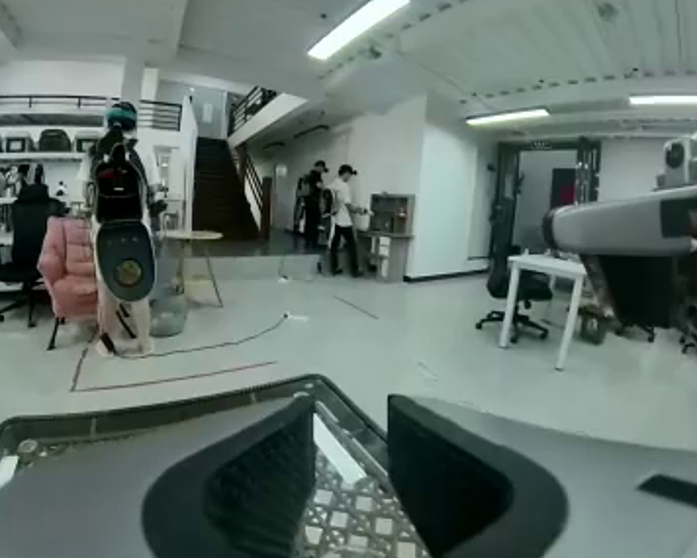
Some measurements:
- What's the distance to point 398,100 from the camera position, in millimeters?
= 3911
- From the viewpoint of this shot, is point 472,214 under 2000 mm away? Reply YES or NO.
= NO
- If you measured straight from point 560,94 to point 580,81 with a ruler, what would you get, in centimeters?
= 30.3
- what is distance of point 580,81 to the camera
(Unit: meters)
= 2.486
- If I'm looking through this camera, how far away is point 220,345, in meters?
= 2.005
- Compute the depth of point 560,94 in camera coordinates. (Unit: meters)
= 2.761
